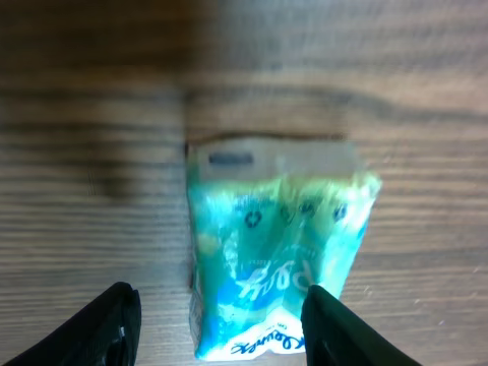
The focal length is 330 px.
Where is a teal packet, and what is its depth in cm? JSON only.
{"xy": [284, 191], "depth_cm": 8.5}
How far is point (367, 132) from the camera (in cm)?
10.5
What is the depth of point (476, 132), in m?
0.109
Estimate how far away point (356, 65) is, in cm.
9.4
